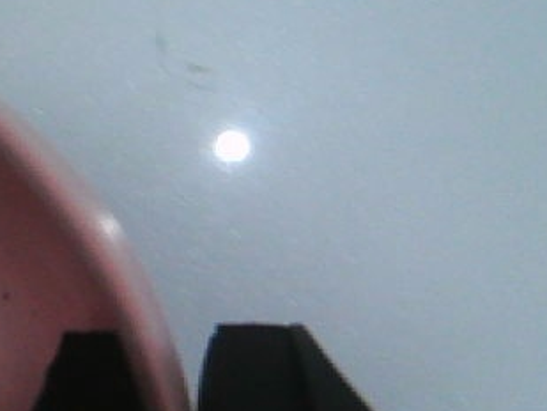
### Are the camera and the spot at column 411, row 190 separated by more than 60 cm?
Nope

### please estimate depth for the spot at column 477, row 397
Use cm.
29.3 cm

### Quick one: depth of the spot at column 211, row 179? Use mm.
324 mm

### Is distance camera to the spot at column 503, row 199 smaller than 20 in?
Yep

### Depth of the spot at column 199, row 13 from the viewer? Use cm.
36.1 cm

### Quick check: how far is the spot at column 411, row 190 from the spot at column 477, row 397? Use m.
0.076 m

